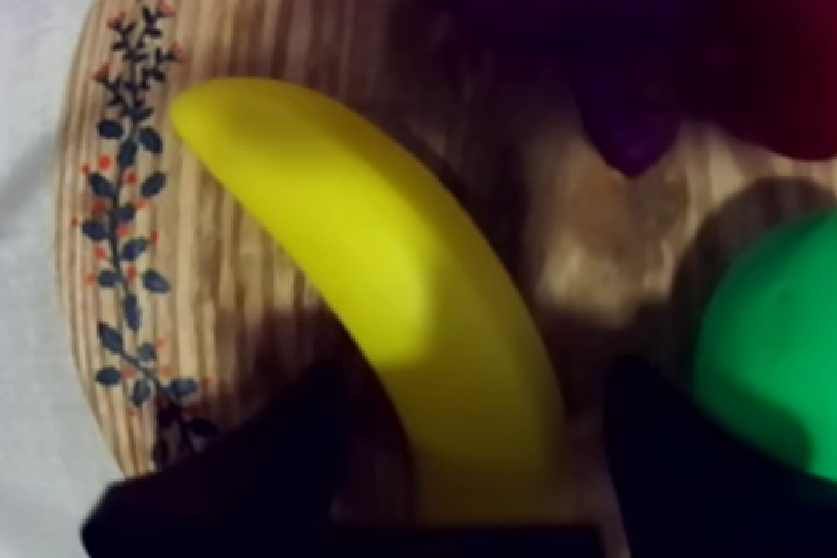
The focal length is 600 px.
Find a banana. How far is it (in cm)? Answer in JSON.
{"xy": [347, 201], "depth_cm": 9.6}
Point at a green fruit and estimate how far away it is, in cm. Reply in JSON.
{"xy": [836, 359], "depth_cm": 8.5}
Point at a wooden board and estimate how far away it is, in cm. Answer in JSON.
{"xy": [199, 319], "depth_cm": 12.4}
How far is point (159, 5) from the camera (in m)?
0.113
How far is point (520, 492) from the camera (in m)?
0.105
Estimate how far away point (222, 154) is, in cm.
10.0
